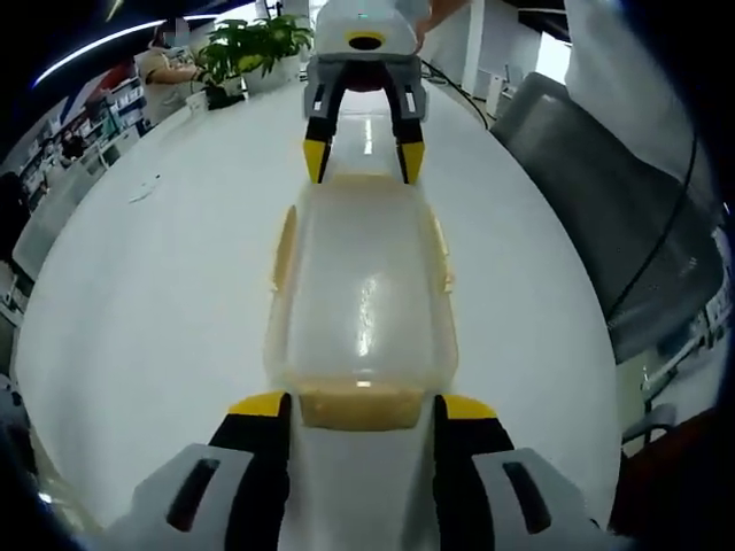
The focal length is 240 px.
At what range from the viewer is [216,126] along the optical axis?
14.86 inches

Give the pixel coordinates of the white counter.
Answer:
(149,299)

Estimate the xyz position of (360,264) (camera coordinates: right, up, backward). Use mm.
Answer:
(-2, 14, -168)

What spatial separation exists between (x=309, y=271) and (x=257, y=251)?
5.1 cm

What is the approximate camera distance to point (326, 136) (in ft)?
0.59

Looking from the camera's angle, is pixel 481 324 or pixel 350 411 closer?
pixel 350 411

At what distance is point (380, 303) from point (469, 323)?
60 mm

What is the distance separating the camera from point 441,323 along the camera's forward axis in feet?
0.48

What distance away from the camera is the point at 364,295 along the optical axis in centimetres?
15.5

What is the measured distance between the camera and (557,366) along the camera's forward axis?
127 mm

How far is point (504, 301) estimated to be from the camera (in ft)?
0.51

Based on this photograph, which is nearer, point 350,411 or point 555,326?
point 350,411

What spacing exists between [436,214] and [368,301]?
10.8 centimetres

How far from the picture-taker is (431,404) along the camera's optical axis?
121 mm

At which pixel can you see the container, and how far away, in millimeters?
(362, 304), 151 millimeters

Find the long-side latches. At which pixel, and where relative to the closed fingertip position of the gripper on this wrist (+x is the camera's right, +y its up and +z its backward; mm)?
[280, 247], offset (-59, 78, -48)

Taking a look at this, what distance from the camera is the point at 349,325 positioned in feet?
0.47

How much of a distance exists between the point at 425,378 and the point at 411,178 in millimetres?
166

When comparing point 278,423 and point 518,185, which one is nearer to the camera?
point 278,423

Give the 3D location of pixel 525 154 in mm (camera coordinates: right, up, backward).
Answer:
(276, 223, -300)
